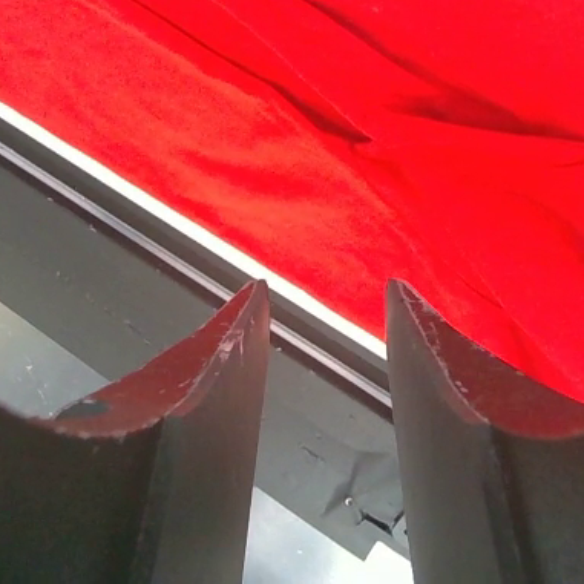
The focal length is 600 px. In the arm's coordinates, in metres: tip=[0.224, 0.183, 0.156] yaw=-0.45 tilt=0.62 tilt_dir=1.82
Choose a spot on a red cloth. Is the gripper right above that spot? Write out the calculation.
Red cloth: pixel (385, 66)
Going straight down, the gripper lands at: (454, 154)
Error right in the picture ≈ -0.033 m
Error up in the picture ≈ 0.033 m
Picture right, in the arm's axes = (cos(yaw), sin(yaw)) = (cos(-0.45), sin(-0.45)) = (0.900, -0.435)
Picture up, in the arm's axes = (-sin(yaw), cos(yaw)) = (0.435, 0.900)
Move = error right × picture right + error up × picture up = -0.033 × (0.900, -0.435) + 0.033 × (0.435, 0.900) = (-0.015, 0.044) m
Target = tip + move = (0.224, 0.183) + (-0.015, 0.044) = (0.209, 0.227) m
Distance to move = √((-0.015)² + 0.044²) = 0.046 m
Lined up (within 0.02 m)? 0.046 ≥ 0.02, so no
